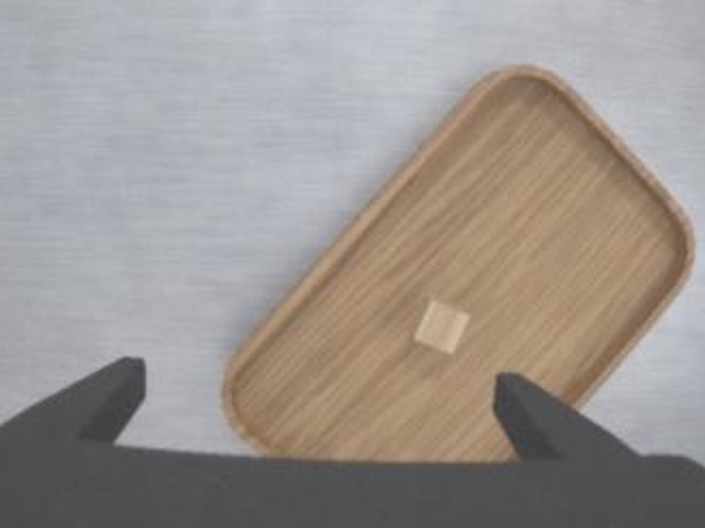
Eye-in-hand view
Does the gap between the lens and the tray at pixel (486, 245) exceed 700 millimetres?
No.

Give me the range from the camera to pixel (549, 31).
Roughly 374 millimetres.

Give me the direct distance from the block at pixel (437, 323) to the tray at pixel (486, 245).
Roughly 57 millimetres.

